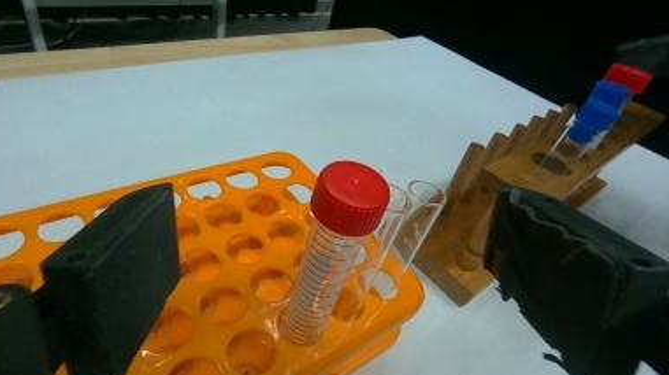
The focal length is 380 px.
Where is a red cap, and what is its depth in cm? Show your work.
Pixel: (350, 200)
Edges: (317, 182), (381, 214)
Span in pixels = √((381 − 317)² + (214 − 182)²) = 72 px
Real span ≈ 1.9 cm
Distance from the camera = focal length × real span ÷ span in pixels = 380 × 1.9 ÷ 72 = 10.0 cm
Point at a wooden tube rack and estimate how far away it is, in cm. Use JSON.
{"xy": [497, 165], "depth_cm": 20.0}
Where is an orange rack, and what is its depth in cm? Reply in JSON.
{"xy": [215, 354], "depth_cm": 13.6}
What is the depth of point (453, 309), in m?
0.231
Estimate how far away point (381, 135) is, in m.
0.375
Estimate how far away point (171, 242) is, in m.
0.087
